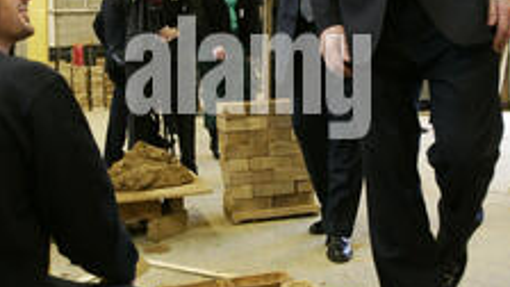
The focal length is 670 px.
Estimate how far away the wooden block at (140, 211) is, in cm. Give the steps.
Edges: (120, 214), (163, 210)
Real size ~ 23.3 cm
Size in the image = sqrt((163 - 120)**2 + (214 - 210)**2) = 43 px
Depth = focal length * real size / size in the image = 670 * 23.3 / 43 = 363.0 cm
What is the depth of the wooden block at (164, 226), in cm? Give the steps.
Edges: (147, 230), (187, 220)
Real size ~ 22.5 cm
Size in the image = sqrt((187 - 147)**2 + (230 - 220)**2) = 41 px
Depth = focal length * real size / size in the image = 670 * 22.5 / 41 = 367.7 cm
